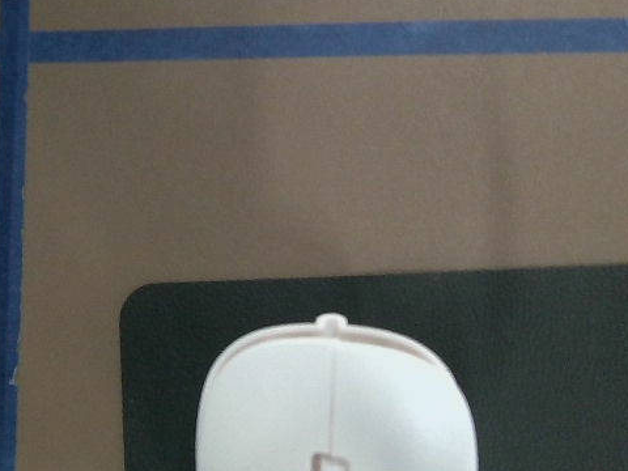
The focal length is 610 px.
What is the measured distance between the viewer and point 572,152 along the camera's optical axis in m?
0.180

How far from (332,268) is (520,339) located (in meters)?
0.057

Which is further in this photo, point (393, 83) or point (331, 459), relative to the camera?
point (393, 83)

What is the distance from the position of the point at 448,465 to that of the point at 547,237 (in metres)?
0.077

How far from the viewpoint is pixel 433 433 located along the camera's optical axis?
0.441 feet

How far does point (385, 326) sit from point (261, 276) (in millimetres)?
39

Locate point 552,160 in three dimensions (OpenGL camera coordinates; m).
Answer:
(0.069, 0.022, -0.180)

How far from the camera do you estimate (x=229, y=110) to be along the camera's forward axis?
0.184 metres

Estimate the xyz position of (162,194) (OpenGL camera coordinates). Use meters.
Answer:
(-0.046, 0.013, -0.183)

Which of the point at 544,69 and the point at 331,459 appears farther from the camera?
the point at 544,69

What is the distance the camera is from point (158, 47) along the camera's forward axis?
0.187m

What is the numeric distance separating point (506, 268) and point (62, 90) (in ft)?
0.473

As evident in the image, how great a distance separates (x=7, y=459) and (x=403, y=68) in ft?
0.551

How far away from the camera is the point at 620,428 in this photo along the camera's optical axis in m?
0.173

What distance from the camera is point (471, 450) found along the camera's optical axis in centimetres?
14.6

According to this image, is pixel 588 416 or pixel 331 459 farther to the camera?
pixel 588 416

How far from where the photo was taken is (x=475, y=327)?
17.7 cm

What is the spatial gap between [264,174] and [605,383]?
0.114 meters

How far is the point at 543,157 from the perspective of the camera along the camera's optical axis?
181 millimetres

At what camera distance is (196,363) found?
17.8 cm

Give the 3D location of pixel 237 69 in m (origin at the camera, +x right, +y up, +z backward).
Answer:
(-0.023, 0.050, -0.185)
